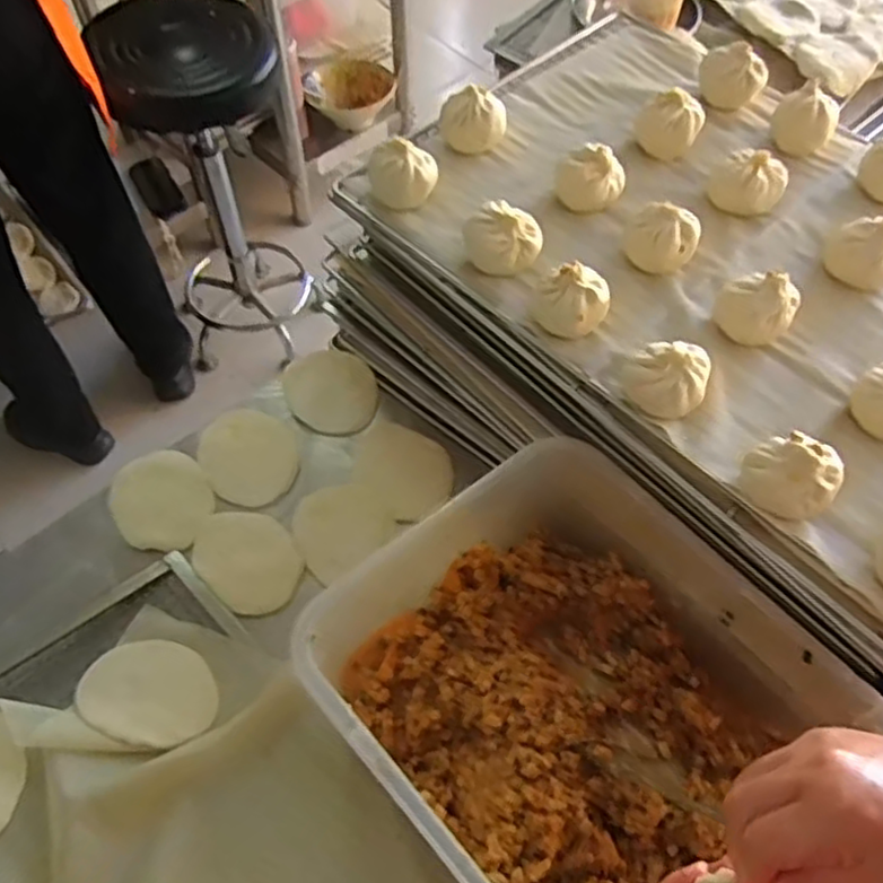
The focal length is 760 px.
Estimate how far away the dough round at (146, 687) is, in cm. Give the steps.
Edge pixels: (73, 696), (219, 696)
True size ≈ 11.2 cm
Size in the image = 219 - 73 = 146 px
Depth = focal length * true size / size in the image = 760 * 11.2 / 146 = 58.3 cm
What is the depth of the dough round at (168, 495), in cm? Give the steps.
Edge pixels: (107, 501), (216, 501)
True size ≈ 9.8 cm
Size in the image = 216 - 107 = 109 px
Depth = focal length * true size / size in the image = 760 * 9.8 / 109 = 68.3 cm
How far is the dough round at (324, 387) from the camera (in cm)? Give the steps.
Edge pixels: (282, 391), (378, 391)
True size ≈ 9.4 cm
Size in the image = 378 - 282 = 96 px
Depth = focal length * true size / size in the image = 760 * 9.4 / 96 = 74.4 cm
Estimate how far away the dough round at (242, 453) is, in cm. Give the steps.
Edge pixels: (196, 457), (300, 457)
True size ≈ 9.8 cm
Size in the image = 300 - 196 = 104 px
Depth = focal length * true size / size in the image = 760 * 9.8 / 104 = 71.6 cm
